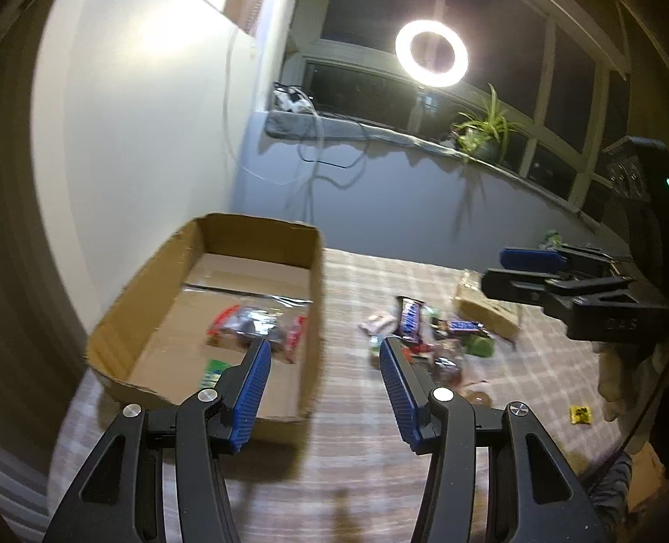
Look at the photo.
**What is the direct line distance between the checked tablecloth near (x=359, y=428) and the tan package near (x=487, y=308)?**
Around 244mm

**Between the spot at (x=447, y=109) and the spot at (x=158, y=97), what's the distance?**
Around 1527mm

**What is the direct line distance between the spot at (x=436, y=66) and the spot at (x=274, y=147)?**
Around 642mm

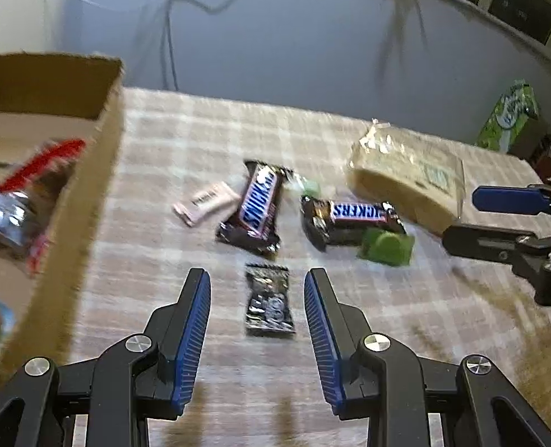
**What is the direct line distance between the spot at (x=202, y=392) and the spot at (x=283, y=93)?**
Around 723mm

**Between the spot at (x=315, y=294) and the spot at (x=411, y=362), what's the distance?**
Around 40mm

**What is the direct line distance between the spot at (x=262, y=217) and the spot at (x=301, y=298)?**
Around 59mm

